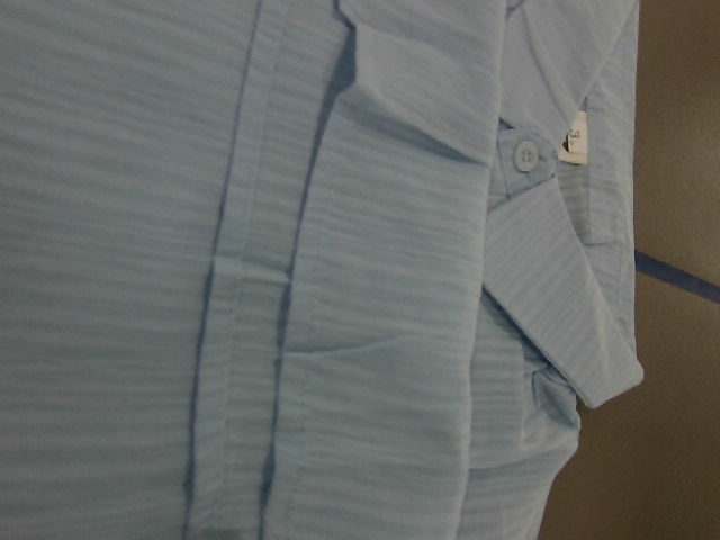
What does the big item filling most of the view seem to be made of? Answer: It seems to be made of a thin, lightly wrinkled woven fabric.
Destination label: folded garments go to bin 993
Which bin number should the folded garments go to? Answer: Bin 993
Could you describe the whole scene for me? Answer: A light blue shirt with faint stripes lies folded, with its collar pointing toward the right side of the picture. A pale tag shows inside the neck. Behind it is a plain brownish surface with a dark blue strip on it.
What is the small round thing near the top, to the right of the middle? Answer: It is a button.
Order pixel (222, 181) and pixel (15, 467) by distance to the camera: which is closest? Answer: pixel (15, 467)
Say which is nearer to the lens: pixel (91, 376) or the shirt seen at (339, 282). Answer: pixel (91, 376)
